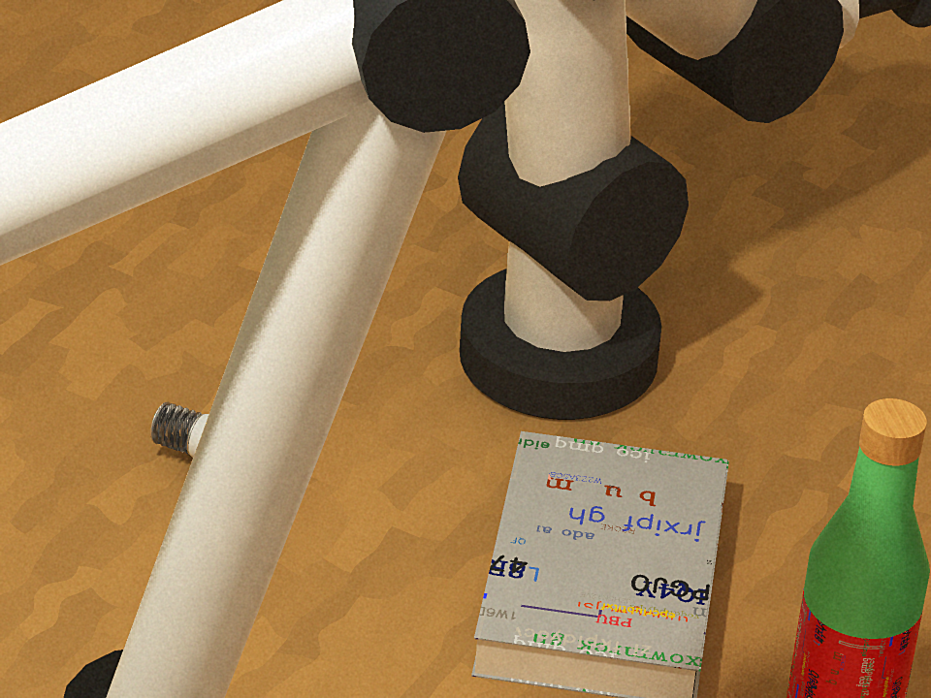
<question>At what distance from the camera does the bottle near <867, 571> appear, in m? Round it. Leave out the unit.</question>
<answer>1.4</answer>
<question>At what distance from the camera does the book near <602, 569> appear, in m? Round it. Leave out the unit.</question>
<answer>1.6</answer>
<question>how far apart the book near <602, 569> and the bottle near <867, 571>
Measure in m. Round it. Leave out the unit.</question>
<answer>0.2</answer>
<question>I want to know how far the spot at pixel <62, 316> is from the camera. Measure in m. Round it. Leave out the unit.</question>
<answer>1.8</answer>
